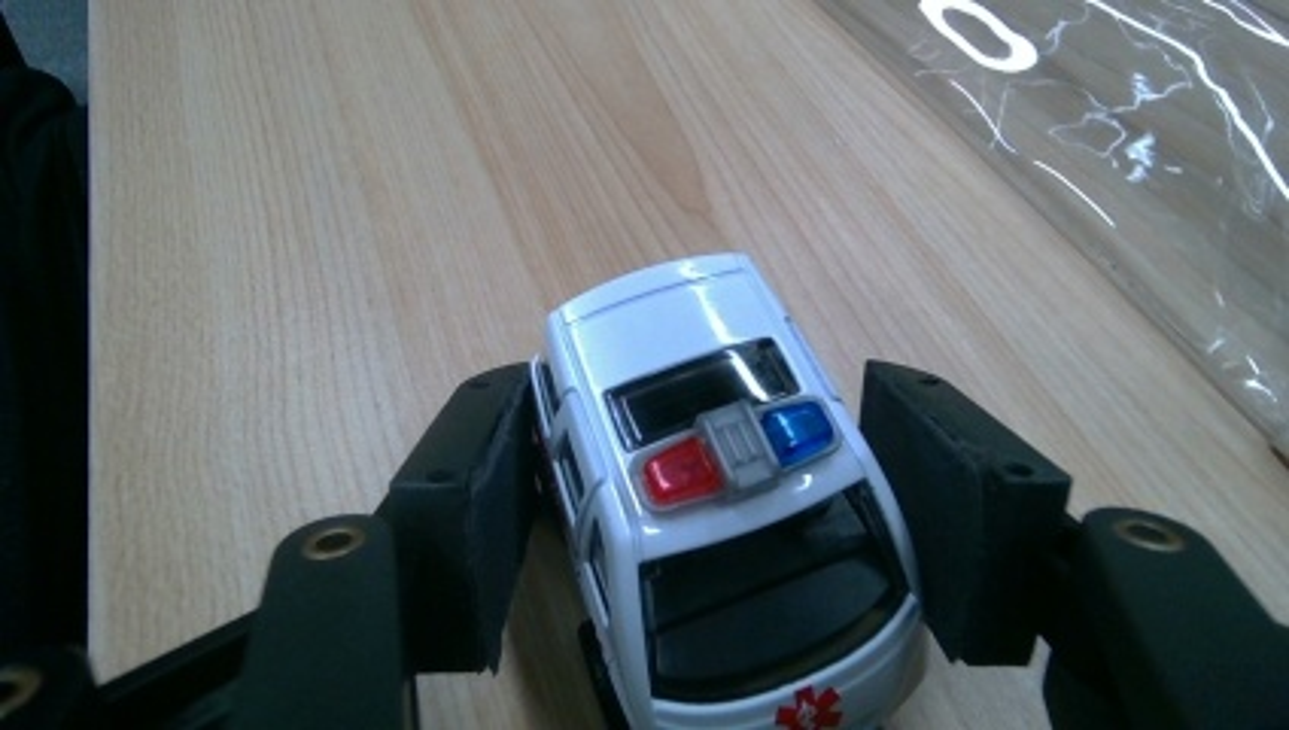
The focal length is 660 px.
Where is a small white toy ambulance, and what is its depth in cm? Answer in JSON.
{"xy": [740, 549], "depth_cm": 7.4}
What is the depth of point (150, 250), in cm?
14.7
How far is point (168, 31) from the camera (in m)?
0.191
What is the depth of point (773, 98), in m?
0.166
